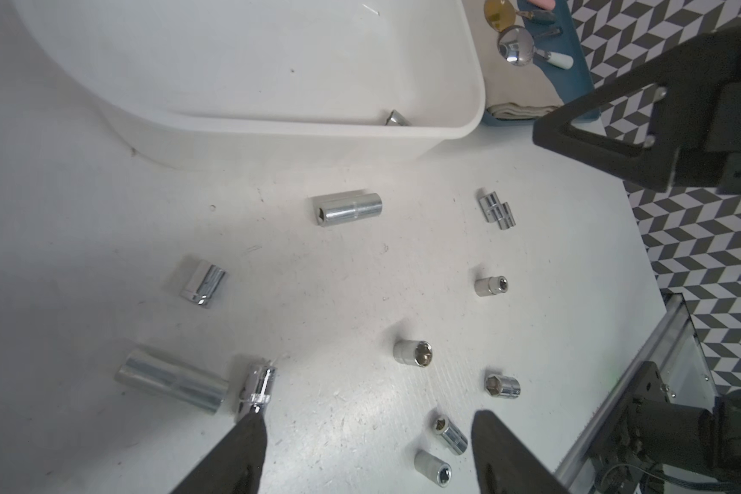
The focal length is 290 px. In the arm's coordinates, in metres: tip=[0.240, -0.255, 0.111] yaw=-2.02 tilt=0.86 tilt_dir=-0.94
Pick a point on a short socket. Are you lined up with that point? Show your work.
Short socket: at (257, 388)
Where the gripper would land, going straight down: (277, 377)
Gap right in the image ≈ -0.013 m
Gap up in the image ≈ -0.002 m
Image right, in the arm's axes = (cos(yaw), sin(yaw)) = (cos(-2.02), sin(-2.02)) = (-0.434, -0.901)
Image up, in the arm's axes = (-sin(yaw), cos(yaw)) = (0.901, -0.434)
Move = gap right * image right + gap up * image up = -0.013 * (-0.434, -0.901) + (-0.002) * (0.901, -0.434) = (0.004, 0.013) m
Target = tip + move = (0.240, -0.255) + (0.004, 0.013) = (0.244, -0.242) m
Distance to move = sqrt(0.004^2 + 0.013^2) = 0.014 m
Lined up (within 0.02 m)? 0.014 < 0.02, so yes
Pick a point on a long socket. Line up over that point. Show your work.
Long socket: at (171, 383)
Where the gripper would land, going straight down: (277, 377)
Gap right in the image ≈ -0.053 m
Gap up in the image ≈ 0.002 m
Image right, in the arm's axes = (cos(yaw), sin(yaw)) = (cos(-2.02), sin(-2.02)) = (-0.434, -0.901)
Image up, in the arm's axes = (-sin(yaw), cos(yaw)) = (0.901, -0.434)
Move = gap right * image right + gap up * image up = -0.053 * (-0.434, -0.901) + 0.002 * (0.901, -0.434) = (0.025, 0.047) m
Target = tip + move = (0.240, -0.255) + (0.025, 0.047) = (0.265, -0.208) m
Distance to move = sqrt(0.025^2 + 0.047^2) = 0.053 m
Lined up already (within 0.02 m)? 0.053 >= 0.02, so no
